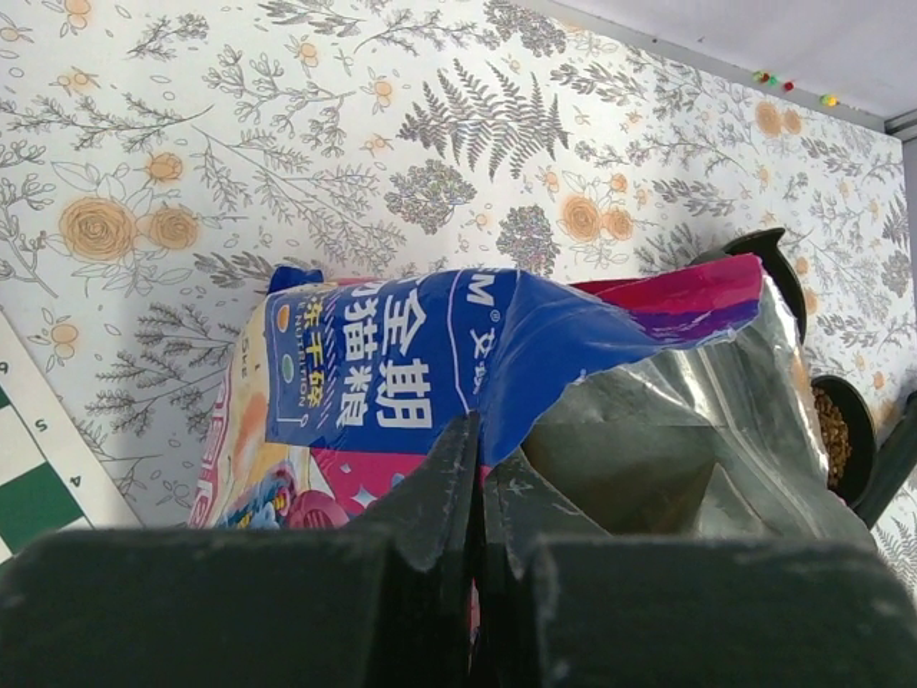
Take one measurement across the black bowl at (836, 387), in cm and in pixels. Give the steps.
True span ≈ 12.0 cm
Opposite edges: (836, 375), (860, 495)
Apparent span = √((860 - 836)² + (495 - 375)²) = 122 px
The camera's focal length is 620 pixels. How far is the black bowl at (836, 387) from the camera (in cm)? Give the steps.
Distance from the camera = focal length × true span / apparent span = 620 × 12.0 / 122 = 61.0 cm
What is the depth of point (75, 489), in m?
0.347
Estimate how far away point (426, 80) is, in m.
0.479
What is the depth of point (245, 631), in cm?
3.0
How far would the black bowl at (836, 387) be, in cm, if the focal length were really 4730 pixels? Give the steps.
Distance from the camera = focal length × true span / apparent span = 4730 × 12.0 / 122 = 465.2 cm
